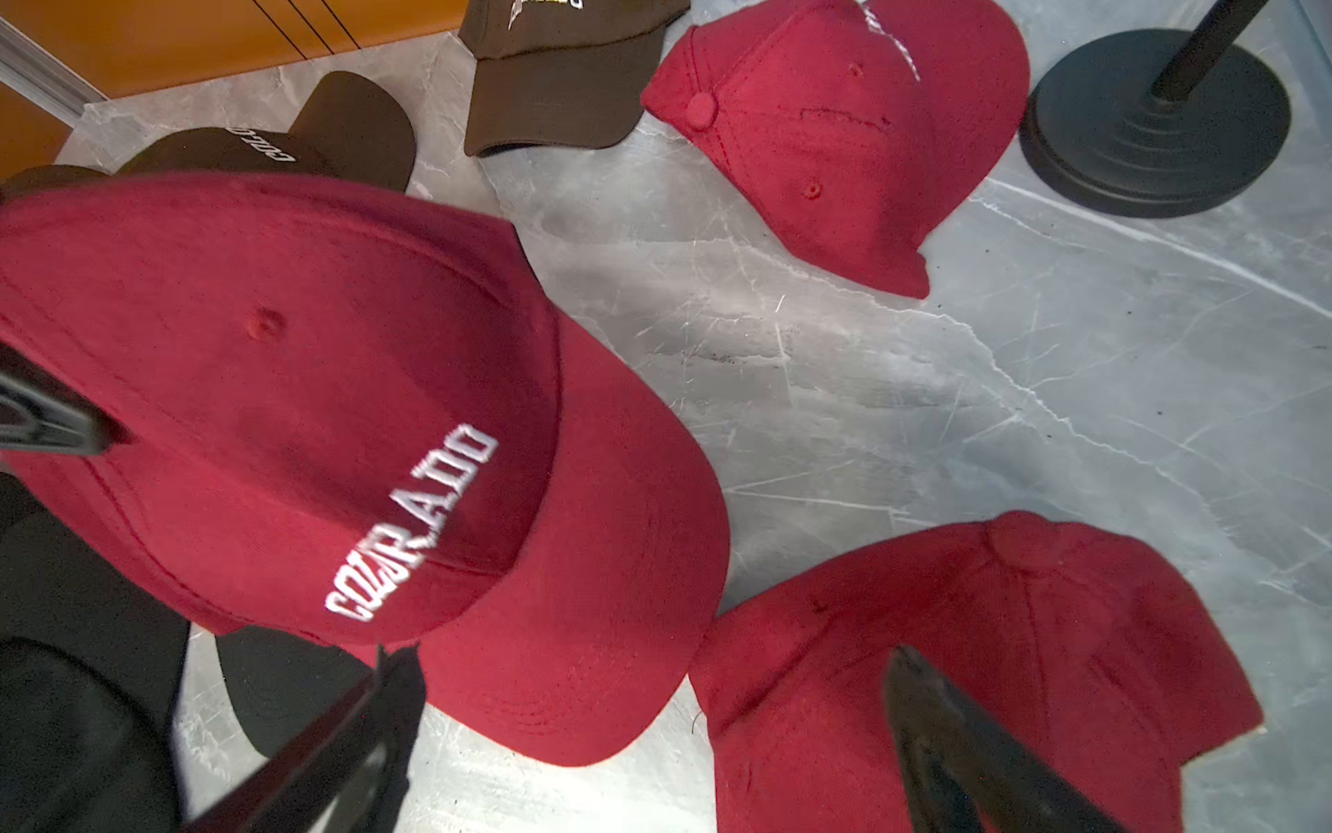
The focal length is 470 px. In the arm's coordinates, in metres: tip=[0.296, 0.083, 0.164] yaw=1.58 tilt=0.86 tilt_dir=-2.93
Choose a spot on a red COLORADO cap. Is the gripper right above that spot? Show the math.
Red COLORADO cap: pixel (325, 396)
Spot straight below the gripper: (707, 640)
Gap right in the image ≈ -0.095 m
Gap up in the image ≈ 0.063 m
Image right, in the arm's axes = (cos(yaw), sin(yaw)) = (cos(1.58), sin(1.58)) = (-0.009, 1.000)
Image up, in the arm's axes = (-sin(yaw), cos(yaw)) = (-1.000, -0.009)
Move = gap right × image right + gap up × image up = -0.095 × (-0.009, 1.000) + 0.063 × (-1.000, -0.009) = (-0.062, -0.096) m
New position = tip + move = (0.296, 0.083) + (-0.062, -0.096) = (0.234, -0.013) m
Length of the move = √((-0.062)² + (-0.096)²) = 0.114 m
Lined up (within 0.02 m)? 0.114 ≥ 0.02, so no
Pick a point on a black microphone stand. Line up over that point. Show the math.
Black microphone stand: pixel (1154, 122)
Spot straight below the gripper: (707, 640)
Gap right in the image ≈ 0.241 m
Gap up in the image ≈ 0.235 m
Image right, in the arm's axes = (cos(yaw), sin(yaw)) = (cos(1.58), sin(1.58)) = (-0.009, 1.000)
Image up, in the arm's axes = (-sin(yaw), cos(yaw)) = (-1.000, -0.009)
Move = gap right × image right + gap up × image up = 0.241 × (-0.009, 1.000) + 0.235 × (-1.000, -0.009) = (-0.237, 0.239) m
New position = tip + move = (0.296, 0.083) + (-0.237, 0.239) = (0.059, 0.322) m
Length of the move = √((-0.237)² + 0.239²) = 0.337 m
Lined up to begin with (within 0.02 m)? 0.337 ≥ 0.02, so no
